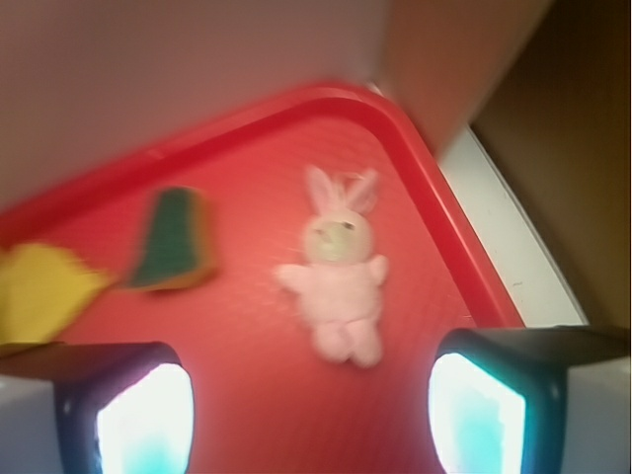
**Question:** Figure out whether the bunny near (339,276) or pixel (401,210) is nearer the camera. Answer in a sentence.
**Answer:** The bunny near (339,276) is in front.

**Question:** Camera-to-pixel (351,382) range? Use mm. Tell me briefly.
**Answer:** About 172mm.

**Question:** Tell me how far into the scene pixel (562,233) sits, measured from the camera. Use mm. Tell me briefly.
**Answer:** About 177mm.

**Question:** How far is pixel (548,302) away from the bunny near (339,276)? Use mm. Tell me briefly.
**Answer:** Close to 130mm.

